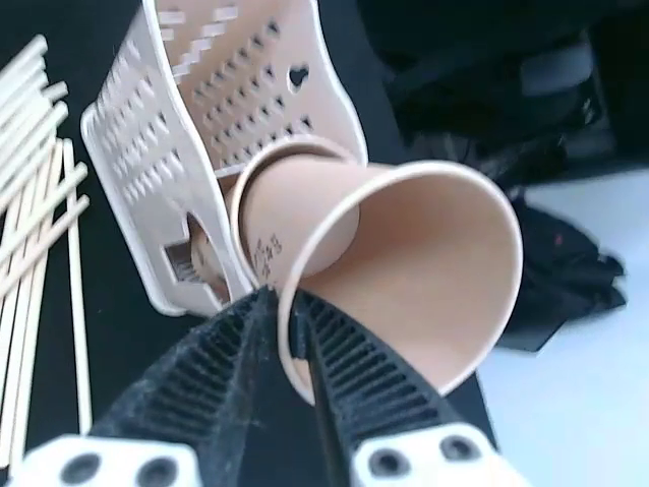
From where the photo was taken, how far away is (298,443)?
0.361 metres

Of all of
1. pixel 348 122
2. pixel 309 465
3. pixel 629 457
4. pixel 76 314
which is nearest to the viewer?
pixel 348 122

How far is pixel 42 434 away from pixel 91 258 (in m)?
0.104

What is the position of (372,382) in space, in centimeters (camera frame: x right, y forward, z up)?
(1.0, 9.7, -2.9)

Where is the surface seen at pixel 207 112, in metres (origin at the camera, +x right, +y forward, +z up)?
(-0.078, 0.305, 0.087)

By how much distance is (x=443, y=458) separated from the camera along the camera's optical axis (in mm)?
78

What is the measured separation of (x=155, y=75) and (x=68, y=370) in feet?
0.624

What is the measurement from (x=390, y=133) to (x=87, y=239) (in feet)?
0.928

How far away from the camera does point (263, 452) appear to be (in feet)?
1.124

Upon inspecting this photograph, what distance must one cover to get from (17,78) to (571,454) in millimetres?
857

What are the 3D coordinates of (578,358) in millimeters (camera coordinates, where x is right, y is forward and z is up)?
(465, 859, -211)

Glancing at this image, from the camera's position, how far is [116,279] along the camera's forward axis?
11.50 inches

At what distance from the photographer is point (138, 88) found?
19.6 centimetres

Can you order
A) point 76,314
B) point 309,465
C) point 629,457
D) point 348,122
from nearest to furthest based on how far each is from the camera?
1. point 348,122
2. point 76,314
3. point 309,465
4. point 629,457

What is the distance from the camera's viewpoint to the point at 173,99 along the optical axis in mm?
174

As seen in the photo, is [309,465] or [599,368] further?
[599,368]

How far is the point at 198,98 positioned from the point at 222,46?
58 millimetres

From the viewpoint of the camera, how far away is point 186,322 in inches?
12.38

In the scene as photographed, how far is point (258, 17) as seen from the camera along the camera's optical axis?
22.5 cm

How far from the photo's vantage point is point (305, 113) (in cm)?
23.4

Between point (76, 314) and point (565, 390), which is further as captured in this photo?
point (565, 390)

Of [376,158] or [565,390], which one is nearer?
[376,158]

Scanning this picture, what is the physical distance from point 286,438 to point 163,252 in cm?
18.0
